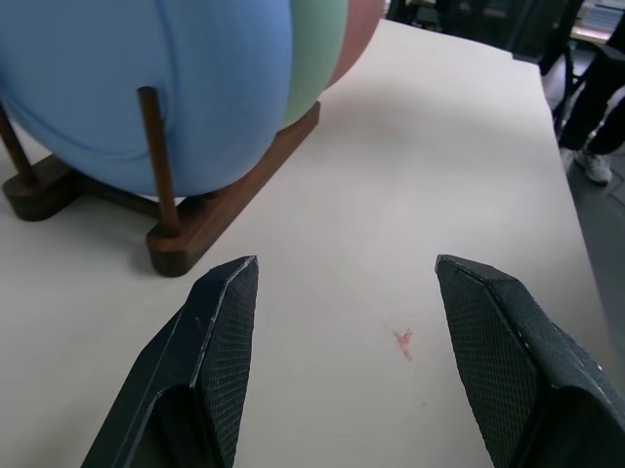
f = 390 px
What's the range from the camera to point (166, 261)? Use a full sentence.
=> The estimated depth of point (166, 261) from the camera is 19.9cm.
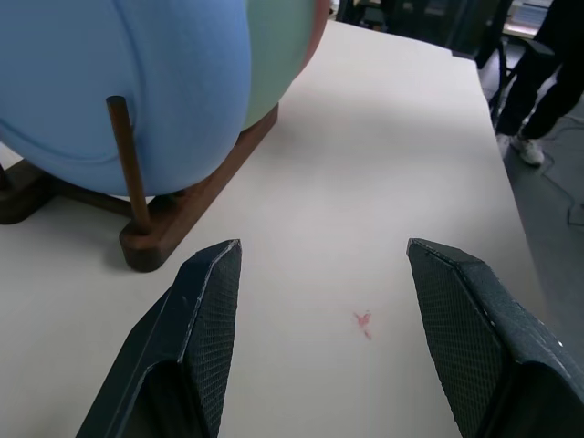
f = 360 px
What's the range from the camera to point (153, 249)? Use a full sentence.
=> The estimated depth of point (153, 249) from the camera is 19.8cm.
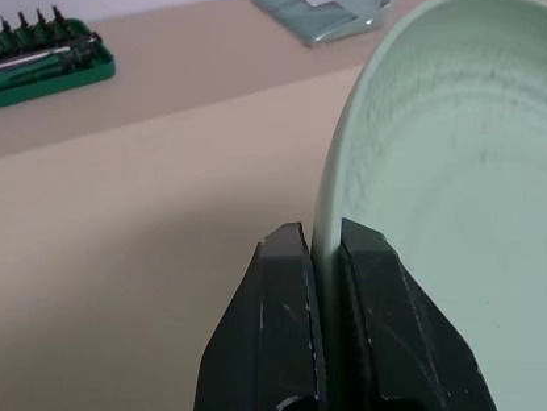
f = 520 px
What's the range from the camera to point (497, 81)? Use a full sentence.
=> The estimated depth of point (497, 81) from the camera is 16.4cm.
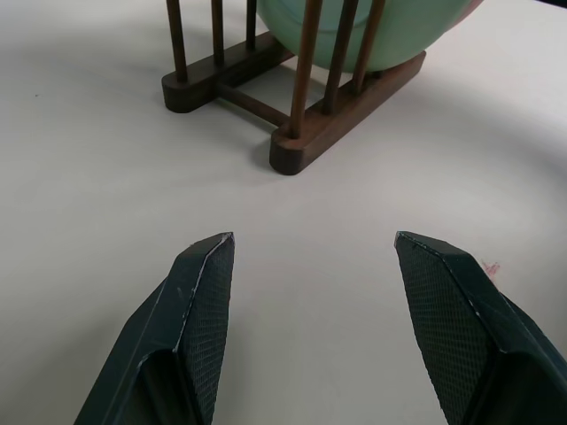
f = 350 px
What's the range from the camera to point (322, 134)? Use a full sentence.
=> The estimated depth of point (322, 134) from the camera is 21.8cm.
